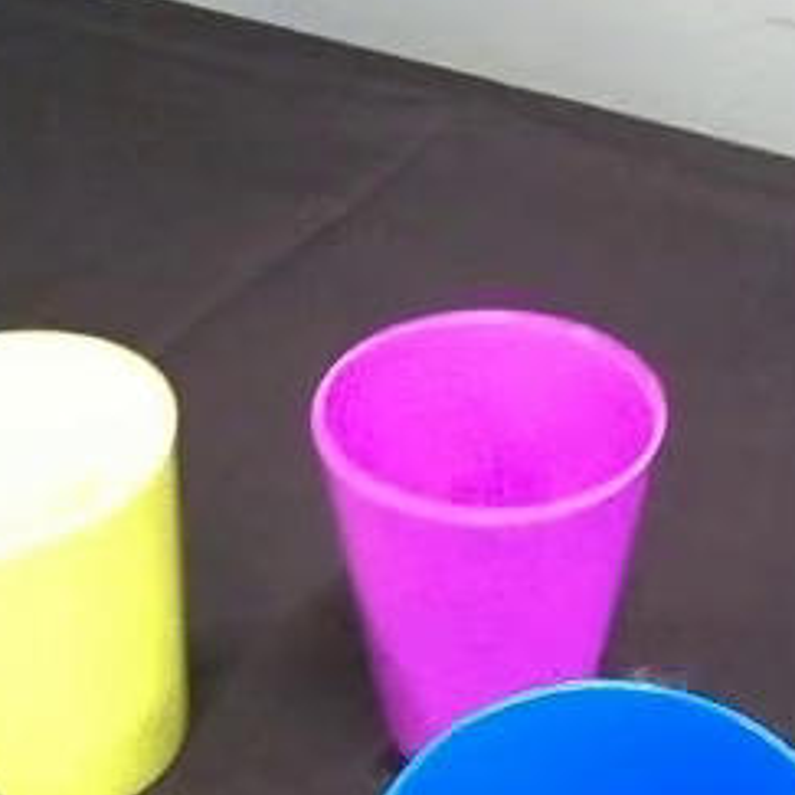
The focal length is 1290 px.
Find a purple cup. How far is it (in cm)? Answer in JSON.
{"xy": [485, 436], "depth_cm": 27.4}
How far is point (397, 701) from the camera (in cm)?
26.6
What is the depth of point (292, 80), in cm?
53.5
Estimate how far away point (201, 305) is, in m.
0.410
